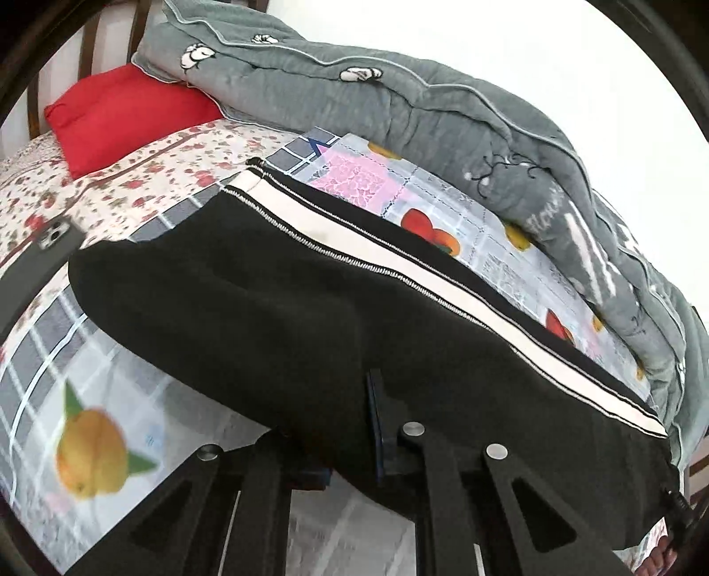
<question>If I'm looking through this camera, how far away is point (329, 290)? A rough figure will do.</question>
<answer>17 centimetres</answer>
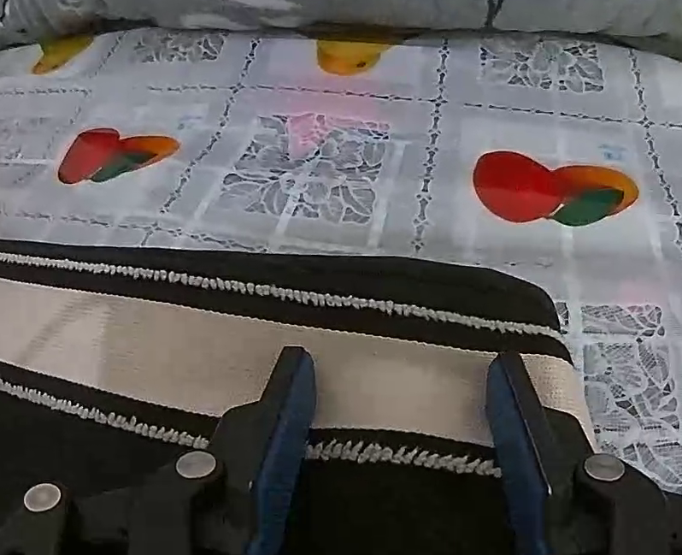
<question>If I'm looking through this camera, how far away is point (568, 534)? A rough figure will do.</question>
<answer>7 centimetres</answer>
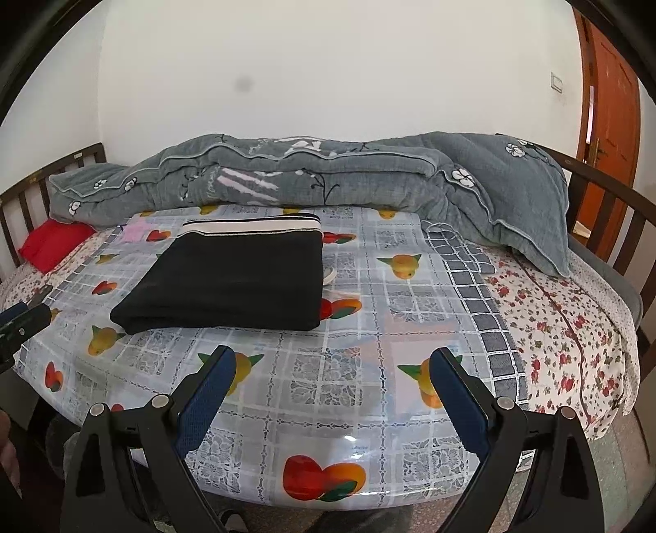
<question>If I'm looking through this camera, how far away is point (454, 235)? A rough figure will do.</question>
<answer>55 centimetres</answer>
